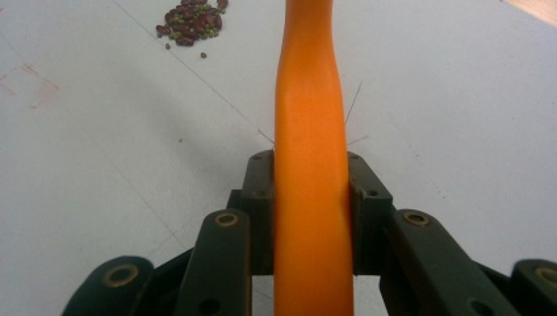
1. What distance separates point <50, 84> from the camera?
9 inches.
2. Which lies at a shorter distance from the camera: point <45, 277> or point <162, 16>?
Point <45, 277>.
3. Let me know the depth of point <170, 148>.
8 inches.
